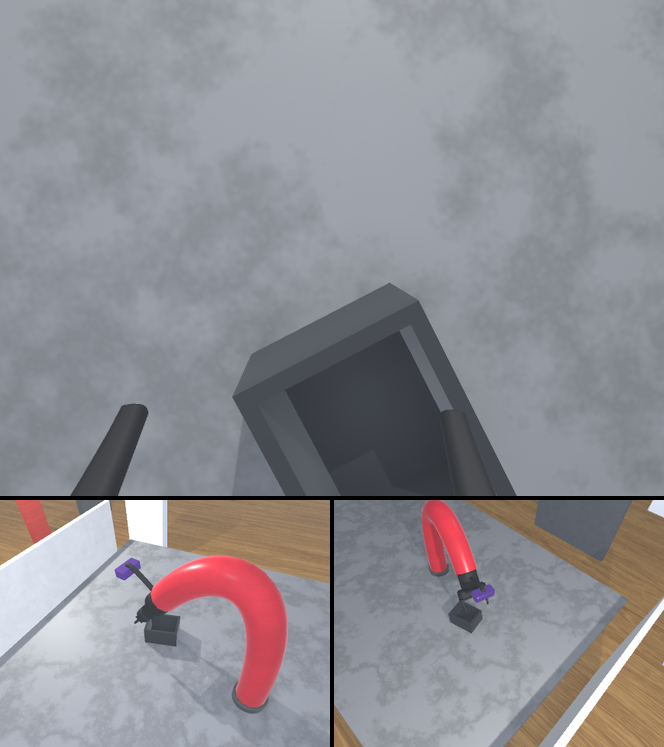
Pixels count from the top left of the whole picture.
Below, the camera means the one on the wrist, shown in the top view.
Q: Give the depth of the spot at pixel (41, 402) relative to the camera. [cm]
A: 21.5 cm
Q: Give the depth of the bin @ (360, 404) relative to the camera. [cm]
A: 22.1 cm
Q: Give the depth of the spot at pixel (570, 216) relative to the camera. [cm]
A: 22.7 cm
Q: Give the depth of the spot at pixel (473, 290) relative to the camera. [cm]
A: 22.6 cm
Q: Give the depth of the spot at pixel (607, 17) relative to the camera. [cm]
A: 22.5 cm
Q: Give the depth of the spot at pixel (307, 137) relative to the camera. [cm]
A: 21.8 cm
